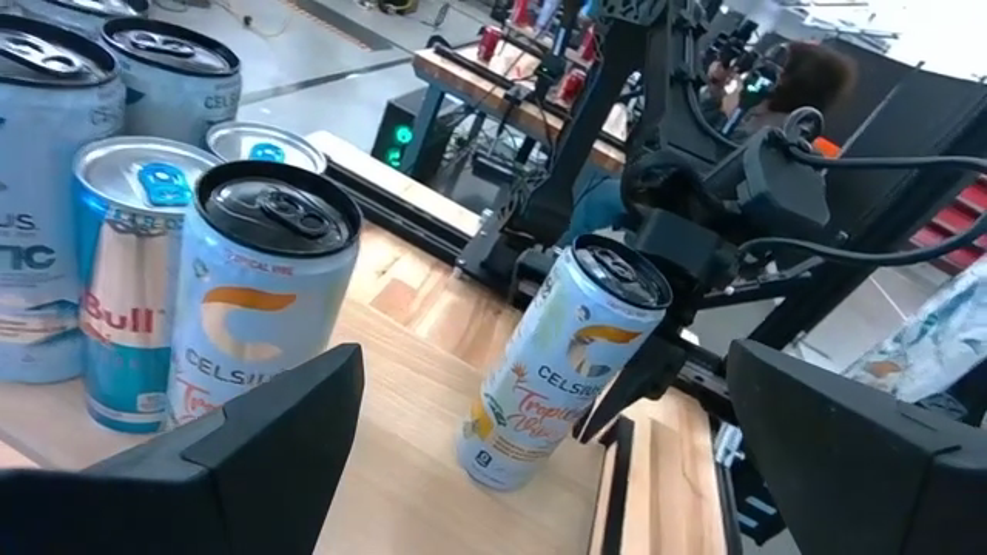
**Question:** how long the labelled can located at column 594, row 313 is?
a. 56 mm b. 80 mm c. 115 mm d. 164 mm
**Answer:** d. 164 mm

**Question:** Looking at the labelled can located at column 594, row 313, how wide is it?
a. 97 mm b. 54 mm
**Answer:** b. 54 mm

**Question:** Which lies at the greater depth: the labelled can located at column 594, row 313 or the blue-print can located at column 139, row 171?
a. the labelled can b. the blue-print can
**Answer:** a. the labelled can

